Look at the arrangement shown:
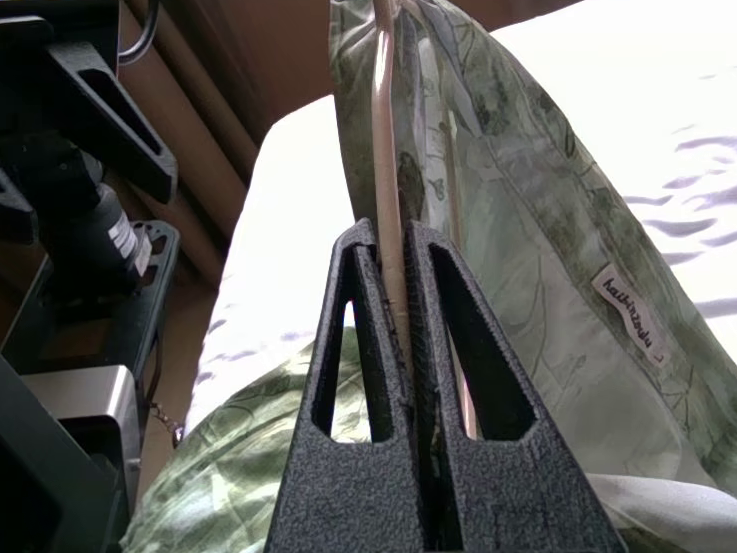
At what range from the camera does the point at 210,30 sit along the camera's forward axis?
1433 mm

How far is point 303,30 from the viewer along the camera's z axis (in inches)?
57.67

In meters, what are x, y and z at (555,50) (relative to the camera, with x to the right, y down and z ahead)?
(0.202, -0.247, 0.696)

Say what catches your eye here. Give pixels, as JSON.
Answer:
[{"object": "wire", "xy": [384, 106]}]

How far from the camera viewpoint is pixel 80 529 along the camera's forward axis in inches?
17.38

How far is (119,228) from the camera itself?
0.644m

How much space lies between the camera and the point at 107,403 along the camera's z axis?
1.734 feet

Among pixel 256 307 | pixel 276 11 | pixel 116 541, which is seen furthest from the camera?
pixel 276 11

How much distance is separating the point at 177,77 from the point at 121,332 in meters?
1.027

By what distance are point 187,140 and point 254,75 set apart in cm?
22.6

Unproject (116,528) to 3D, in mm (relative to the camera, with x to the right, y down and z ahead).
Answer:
(-196, 194, 483)

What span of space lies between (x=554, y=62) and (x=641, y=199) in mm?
242

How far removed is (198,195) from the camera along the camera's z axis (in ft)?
5.320

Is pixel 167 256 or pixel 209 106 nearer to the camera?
pixel 167 256

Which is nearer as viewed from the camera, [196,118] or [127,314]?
[127,314]

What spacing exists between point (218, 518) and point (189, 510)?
2.2 cm

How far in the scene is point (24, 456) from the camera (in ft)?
1.271

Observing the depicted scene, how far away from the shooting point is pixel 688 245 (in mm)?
459
